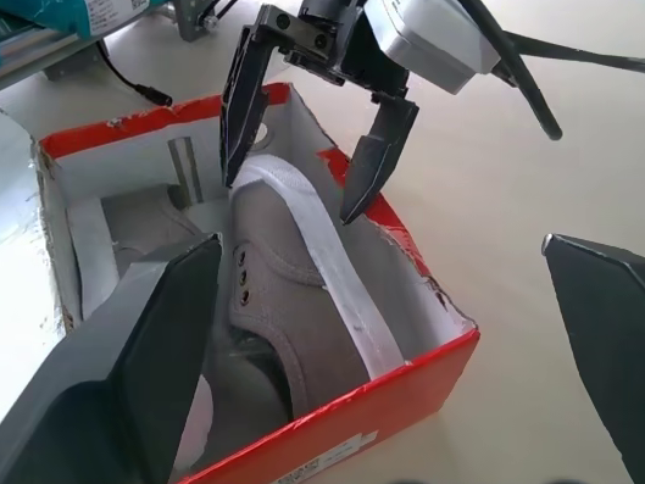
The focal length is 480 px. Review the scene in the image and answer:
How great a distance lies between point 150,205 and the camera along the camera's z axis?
0.255 m

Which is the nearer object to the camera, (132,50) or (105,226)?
(105,226)

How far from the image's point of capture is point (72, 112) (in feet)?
1.205

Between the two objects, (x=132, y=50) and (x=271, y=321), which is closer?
(x=271, y=321)

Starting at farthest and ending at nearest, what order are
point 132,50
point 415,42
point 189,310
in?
point 132,50 > point 415,42 > point 189,310

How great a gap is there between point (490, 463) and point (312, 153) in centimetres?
18.1

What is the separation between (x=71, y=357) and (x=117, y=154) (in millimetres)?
223

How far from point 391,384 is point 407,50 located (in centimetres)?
11.8

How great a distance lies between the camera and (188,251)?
86mm

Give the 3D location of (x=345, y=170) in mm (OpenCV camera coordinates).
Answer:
(12, -37, 246)

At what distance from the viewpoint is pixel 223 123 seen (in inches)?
9.08

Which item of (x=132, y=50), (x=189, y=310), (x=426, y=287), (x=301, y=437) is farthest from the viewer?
(x=132, y=50)

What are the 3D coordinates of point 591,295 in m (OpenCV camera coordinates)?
(0.046, 0.009, 0.079)

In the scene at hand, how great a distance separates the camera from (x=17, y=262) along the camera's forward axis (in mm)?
204

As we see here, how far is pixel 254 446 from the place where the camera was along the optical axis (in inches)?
6.34

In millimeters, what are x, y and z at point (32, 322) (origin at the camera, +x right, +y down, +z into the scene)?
(-110, 30, 186)

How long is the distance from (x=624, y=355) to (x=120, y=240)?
8.60 inches

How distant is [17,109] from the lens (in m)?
0.366

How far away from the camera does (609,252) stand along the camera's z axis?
0.258 feet

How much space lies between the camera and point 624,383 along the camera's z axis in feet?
0.236

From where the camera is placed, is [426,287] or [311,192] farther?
[311,192]

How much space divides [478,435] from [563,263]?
0.576 ft

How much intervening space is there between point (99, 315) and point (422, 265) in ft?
0.520
